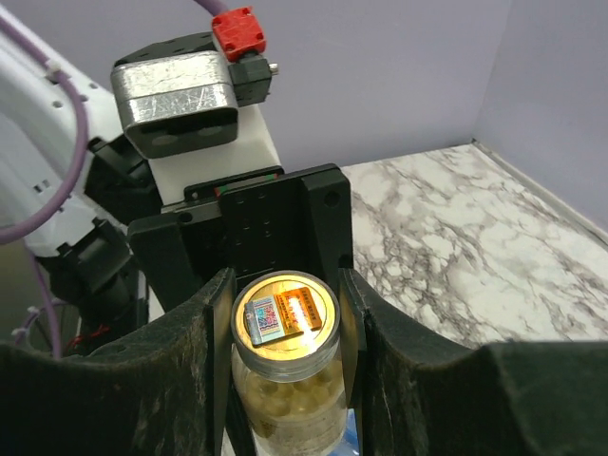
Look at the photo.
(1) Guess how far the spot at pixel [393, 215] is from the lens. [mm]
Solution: 664 mm
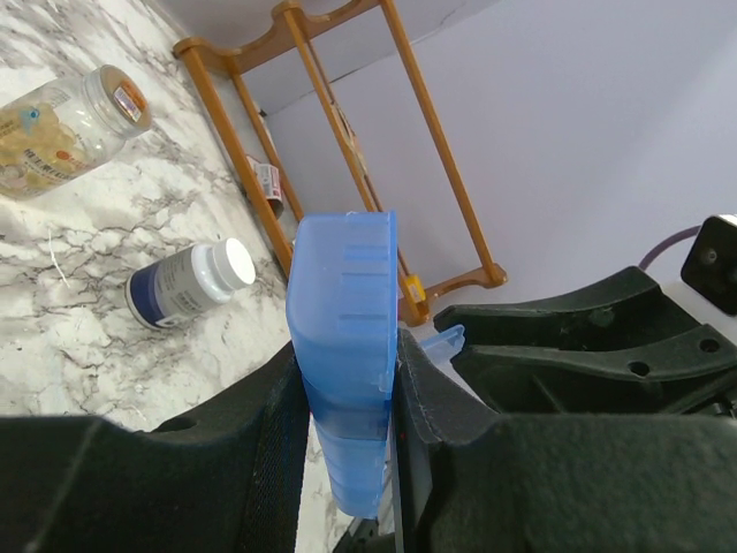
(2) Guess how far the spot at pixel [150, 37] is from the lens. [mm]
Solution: 545 mm
